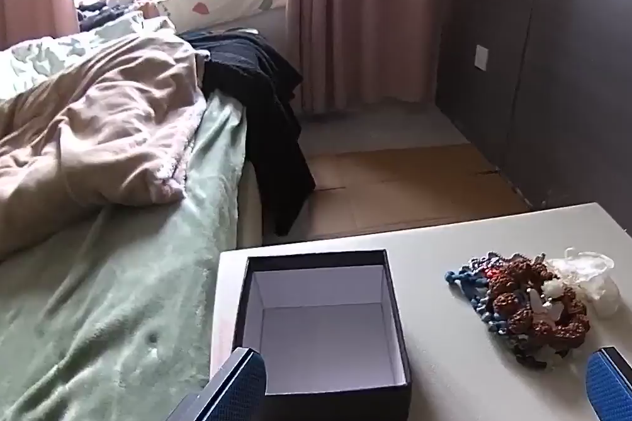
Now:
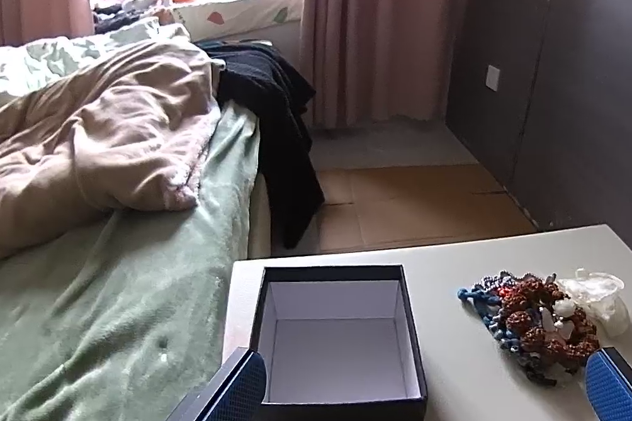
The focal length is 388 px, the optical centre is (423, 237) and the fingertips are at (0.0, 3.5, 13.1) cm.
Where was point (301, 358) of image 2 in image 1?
[289, 347]
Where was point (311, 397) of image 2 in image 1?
[300, 386]
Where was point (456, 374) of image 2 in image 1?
[445, 358]
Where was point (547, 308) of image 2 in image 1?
[535, 288]
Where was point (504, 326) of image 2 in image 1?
[491, 308]
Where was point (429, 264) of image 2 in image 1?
[415, 247]
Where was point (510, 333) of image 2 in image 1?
[497, 315]
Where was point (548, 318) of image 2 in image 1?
[537, 299]
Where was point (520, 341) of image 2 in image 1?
[508, 323]
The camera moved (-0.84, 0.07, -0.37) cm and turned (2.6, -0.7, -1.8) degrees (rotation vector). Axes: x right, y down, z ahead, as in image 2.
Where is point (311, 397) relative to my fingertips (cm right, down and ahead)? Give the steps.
In image 1: (300, 386)
Lens distortion: too large to triangulate
Depth by eye ~ 24.7 cm
Right of the camera ~ -7.8 cm
Down from the camera ~ 11.1 cm
From the fingertips = (right, down, depth) - fingertips = (-7.8, 11.1, 24.7) - (0.0, 3.5, 13.1) = (-7.8, 7.6, 11.6) cm
Would closing now pinch that exact spot? no
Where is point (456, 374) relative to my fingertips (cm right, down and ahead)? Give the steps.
In image 1: (445, 358)
Lens distortion: too large to triangulate
Depth by eye ~ 28.1 cm
Right of the camera ~ 2.5 cm
Down from the camera ~ 10.4 cm
From the fingertips = (right, down, depth) - fingertips = (2.5, 10.4, 28.1) - (0.0, 3.5, 13.1) = (2.5, 6.9, 15.0) cm
Would closing now pinch that exact spot? no
